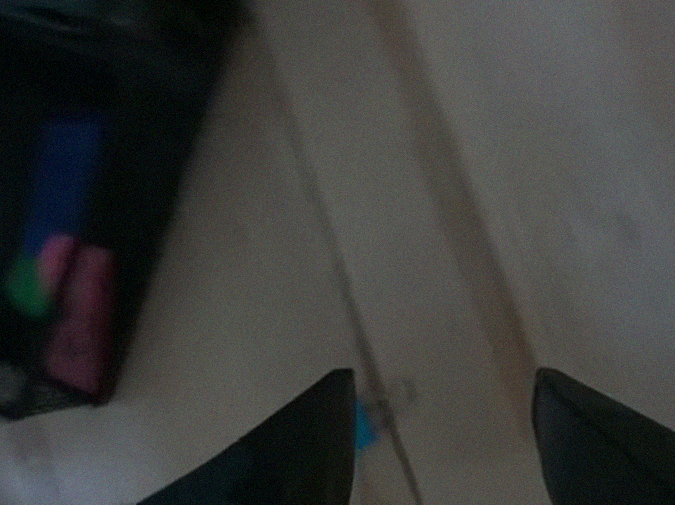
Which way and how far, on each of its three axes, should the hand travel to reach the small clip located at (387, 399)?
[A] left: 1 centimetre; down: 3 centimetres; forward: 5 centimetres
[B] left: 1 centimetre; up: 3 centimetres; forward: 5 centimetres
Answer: A
